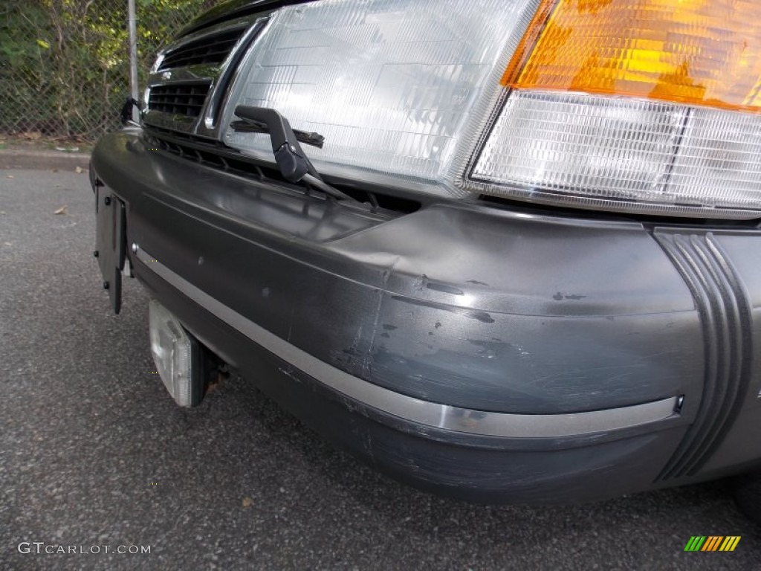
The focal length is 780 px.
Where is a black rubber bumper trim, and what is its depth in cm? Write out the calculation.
Pixel: (718, 343)
Edges: (706, 462), (710, 233)
Size in pixels = √((710 − 706)² + (462 − 233)²) = 229 px
True size ≈ 18.8 cm
Distance = focal length × true size / size in pixels = 780 × 18.8 / 229 = 64.0 cm
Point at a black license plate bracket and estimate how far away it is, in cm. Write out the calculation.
Pixel: (110, 242)
Edges: (105, 187), (115, 312)
Size in pixels = √((115 − 105)² + (312 − 187)²) = 125 px
True size ≈ 17.0 cm
Distance = focal length × true size / size in pixels = 780 × 17.0 / 125 = 106.1 cm
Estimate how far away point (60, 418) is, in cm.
105.6
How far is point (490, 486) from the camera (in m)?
0.632
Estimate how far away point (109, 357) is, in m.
1.234
